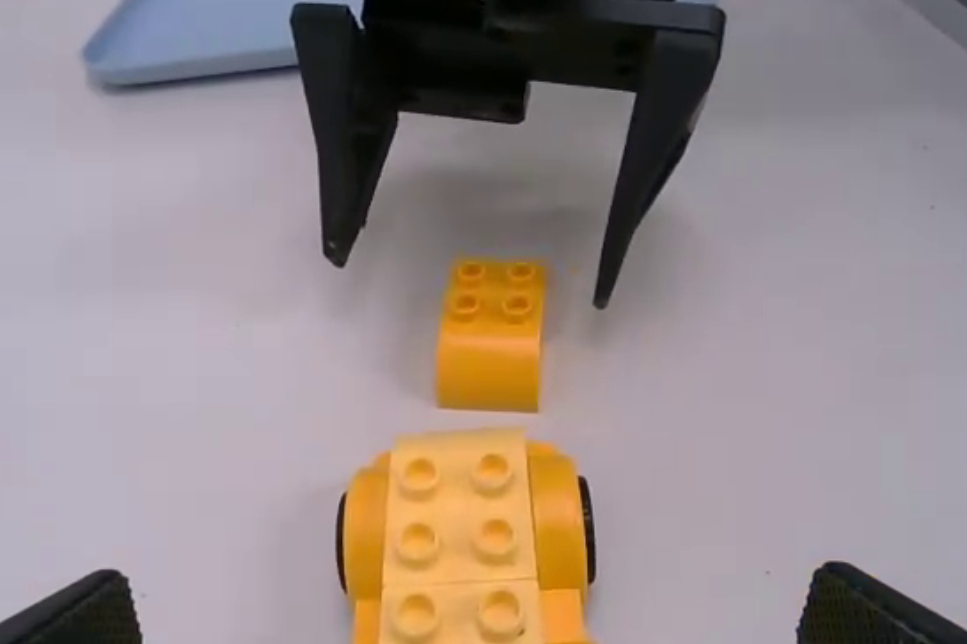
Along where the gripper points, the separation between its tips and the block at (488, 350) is 12.0 cm.
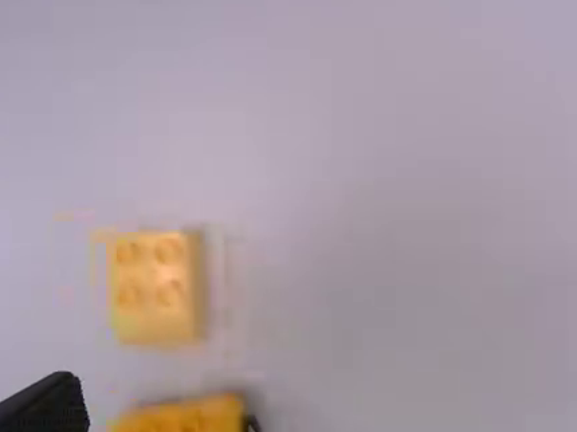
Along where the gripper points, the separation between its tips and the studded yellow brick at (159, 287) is 8.2 cm.
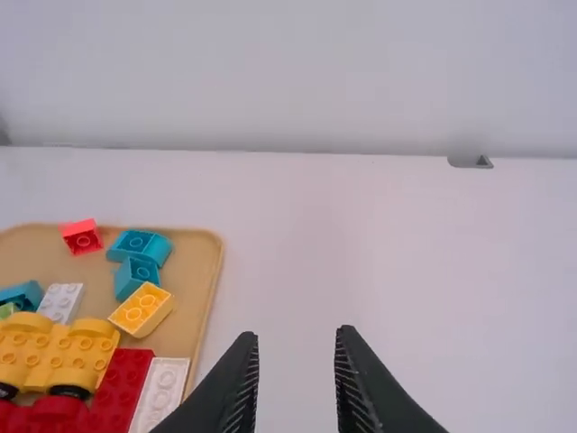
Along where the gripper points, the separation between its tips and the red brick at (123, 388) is 11.4 cm.
